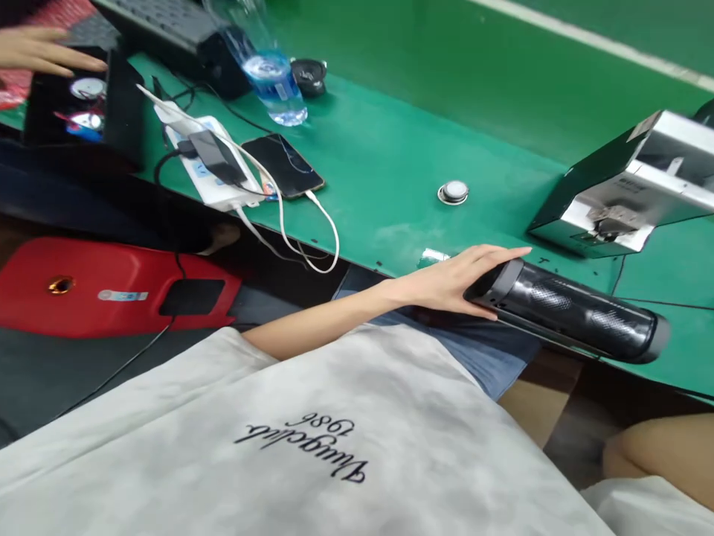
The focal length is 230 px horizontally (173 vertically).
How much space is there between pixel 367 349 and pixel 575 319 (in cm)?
27.9

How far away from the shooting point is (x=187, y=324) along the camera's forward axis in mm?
949

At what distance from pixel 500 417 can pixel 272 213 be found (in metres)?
0.510

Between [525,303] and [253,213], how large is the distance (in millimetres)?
433

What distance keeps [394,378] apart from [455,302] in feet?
0.513

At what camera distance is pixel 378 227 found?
0.383 m

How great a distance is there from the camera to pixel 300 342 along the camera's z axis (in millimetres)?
343

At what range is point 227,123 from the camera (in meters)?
0.446

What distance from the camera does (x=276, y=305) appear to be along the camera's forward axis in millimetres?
1122

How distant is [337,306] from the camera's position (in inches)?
13.93

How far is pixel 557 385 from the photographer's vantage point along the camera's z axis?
2.098 ft

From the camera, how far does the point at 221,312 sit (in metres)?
1.075

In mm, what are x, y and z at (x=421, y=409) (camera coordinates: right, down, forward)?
(74, 214, 257)

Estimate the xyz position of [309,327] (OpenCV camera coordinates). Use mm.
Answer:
(-64, 111, 348)

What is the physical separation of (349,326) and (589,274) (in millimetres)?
410

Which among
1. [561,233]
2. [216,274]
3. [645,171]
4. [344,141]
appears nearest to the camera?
[645,171]

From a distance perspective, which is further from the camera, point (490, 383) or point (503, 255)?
point (490, 383)

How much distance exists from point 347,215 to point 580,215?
34.2cm

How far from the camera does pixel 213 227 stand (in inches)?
43.15

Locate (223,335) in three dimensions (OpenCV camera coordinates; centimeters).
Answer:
(-16.2, 11.1, 32.3)

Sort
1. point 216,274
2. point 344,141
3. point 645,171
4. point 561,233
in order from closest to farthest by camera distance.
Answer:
point 645,171, point 561,233, point 344,141, point 216,274

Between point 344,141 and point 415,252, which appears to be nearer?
point 415,252
